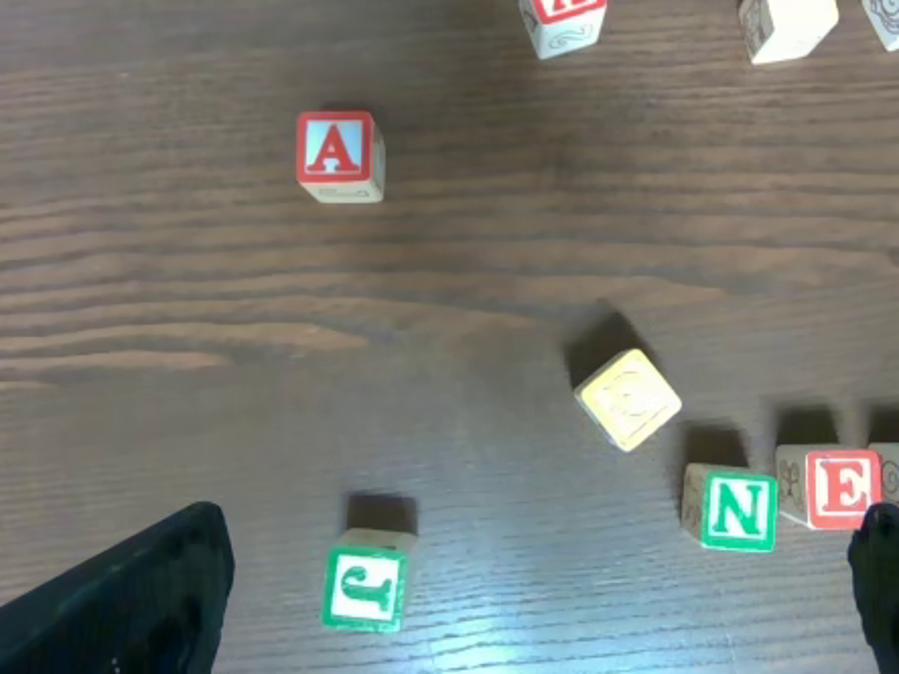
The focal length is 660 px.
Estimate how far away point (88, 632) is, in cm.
6.9
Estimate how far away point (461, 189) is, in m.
0.299
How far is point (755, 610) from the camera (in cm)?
28.4
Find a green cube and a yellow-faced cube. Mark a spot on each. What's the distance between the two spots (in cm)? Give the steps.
Green cube: at (366, 575), depth ~ 24.9 cm
Yellow-faced cube: at (628, 398), depth ~ 26.1 cm
Difference across the image ~ 12.0 cm
Depth difference = 26.1 - 24.9 = 1.2 cm
Total distance = sqrt(difference across the image**2 + depth difference**2) = sqrt(12.0**2 + 1.2**2) = 12.1 cm
